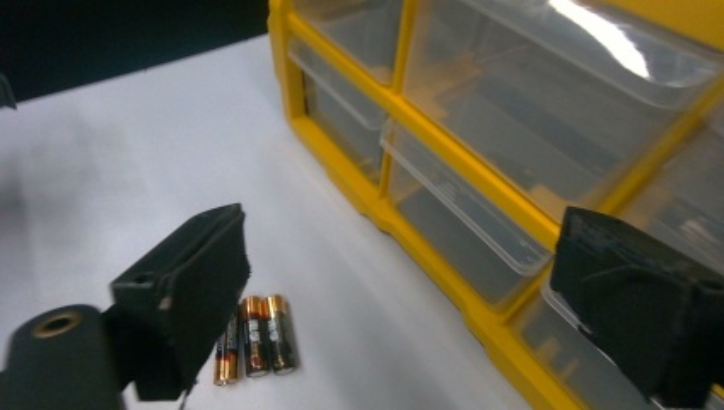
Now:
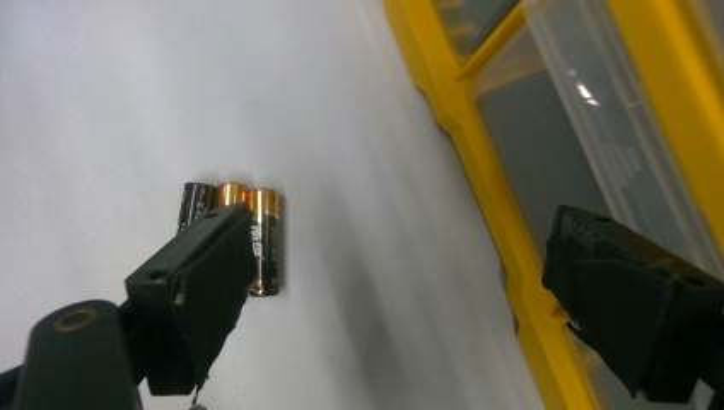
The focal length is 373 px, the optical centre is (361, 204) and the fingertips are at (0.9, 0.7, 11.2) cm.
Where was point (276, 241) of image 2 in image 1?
[287, 328]
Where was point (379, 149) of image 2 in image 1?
[346, 256]
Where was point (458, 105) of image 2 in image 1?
[386, 212]
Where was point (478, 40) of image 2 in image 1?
[379, 171]
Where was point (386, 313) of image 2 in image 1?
[382, 366]
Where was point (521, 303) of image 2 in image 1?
[472, 322]
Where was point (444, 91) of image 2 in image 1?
[375, 206]
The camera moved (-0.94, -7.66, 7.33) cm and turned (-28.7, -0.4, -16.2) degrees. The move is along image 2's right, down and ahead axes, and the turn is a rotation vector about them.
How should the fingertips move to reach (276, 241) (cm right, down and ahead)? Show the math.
In image 1: (287, 328)
Lens distortion: small
Without the rotation = (287, 328) rotated by (28.7, 0.4, 16.2) degrees = (287, 114)
Disparity in y = 114 − 241 = -127 px
Pixels from centre = 114 − 204 = -90 px
Depth = (focal length × move down − pixels from centre × move ahead) ÷ disparity = (373 × (-7.66) − (-90) × 7.33) ÷ (-127) = (-2857.18 − (-659.7)) ÷ (-127) = -2197.48 ÷ (-127) = 17.3 cm
Right of the camera = (x − centre x) × depth ÷ focal length = (276 − 361) × 17.3 ÷ 373 = -3.9 cm
Down from the camera = (y − centre y) × depth ÷ focal length = (241 − 204) × 17.3 ÷ 373 = 1.7 cm
From the fingertips = (right, down, depth) − fingertips = (-3.9, 1.7, 17.3) − (0.9, 0.7, 11.2) = (-4.8, 1.0, 6.1) cm
If I closed now, would that point be between the fingertips? no
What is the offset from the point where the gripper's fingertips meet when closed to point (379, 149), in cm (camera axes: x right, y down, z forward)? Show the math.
In image 1: (346, 256)
Lens distortion: small
Without the rotation = (346, 256) rotated by (28.7, 0.4, 16.2) degrees = (361, 59)
Disparity in y = 59 − 149 = -90 px
Pixels from centre = 59 − 204 = -145 px
Depth = (focal length × move down − pixels from centre × move ahead) ÷ disparity = (373 × (-7.66) − (-145) × 7.33) ÷ (-90) = (-2857.18 − (-1062.85)) ÷ (-90) = -1794.33 ÷ (-90) = 19.9 cm
Right of the camera = (x − centre x) × depth ÷ focal length = (379 − 361) × 19.9 ÷ 373 = 1.0 cm
Down from the camera = (y − centre y) × depth ÷ focal length = (149 − 204) × 19.9 ÷ 373 = -2.9 cm
From the fingertips = (right, down, depth) − fingertips = (1.0, -2.9, 19.9) − (0.9, 0.7, 11.2) = (0.1, -3.6, 8.7) cm
If I closed now, would that point be between the fingertips? no
